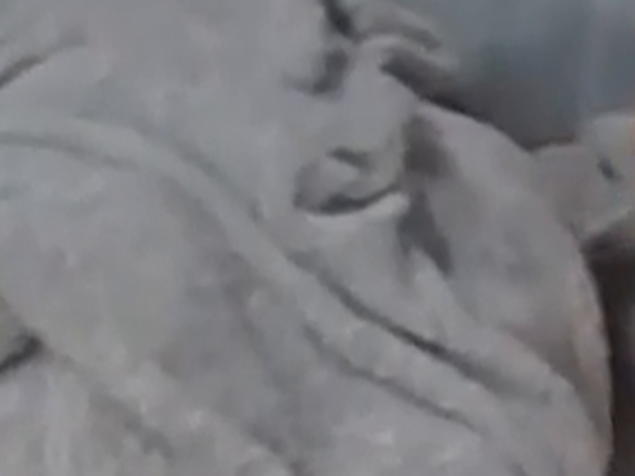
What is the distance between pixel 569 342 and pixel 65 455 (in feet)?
0.872

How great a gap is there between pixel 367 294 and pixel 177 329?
8.9 centimetres

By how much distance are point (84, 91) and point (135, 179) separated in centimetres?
7.6

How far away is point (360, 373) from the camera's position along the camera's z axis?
28.28 inches

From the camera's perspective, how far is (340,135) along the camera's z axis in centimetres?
75.7

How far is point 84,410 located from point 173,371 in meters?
0.040

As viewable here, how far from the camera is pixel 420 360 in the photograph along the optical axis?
721mm

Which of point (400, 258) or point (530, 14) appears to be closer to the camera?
point (400, 258)

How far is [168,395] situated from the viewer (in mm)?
657

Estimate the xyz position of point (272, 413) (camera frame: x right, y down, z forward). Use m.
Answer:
(-0.019, 0.072, 0.683)

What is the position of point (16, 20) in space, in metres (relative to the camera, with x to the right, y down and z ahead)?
(-0.149, -0.108, 0.827)

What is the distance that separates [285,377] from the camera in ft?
2.278

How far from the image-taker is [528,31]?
140.3 cm

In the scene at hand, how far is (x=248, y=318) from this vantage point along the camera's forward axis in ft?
2.283

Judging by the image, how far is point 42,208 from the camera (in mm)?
716

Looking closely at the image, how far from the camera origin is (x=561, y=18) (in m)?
1.407

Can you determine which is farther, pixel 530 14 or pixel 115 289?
pixel 530 14

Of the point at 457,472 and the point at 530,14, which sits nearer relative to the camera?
the point at 457,472

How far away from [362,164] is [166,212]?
0.097 metres

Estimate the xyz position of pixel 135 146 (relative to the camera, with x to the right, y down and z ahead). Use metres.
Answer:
(-0.081, -0.041, 0.745)

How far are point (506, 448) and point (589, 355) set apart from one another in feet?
0.332
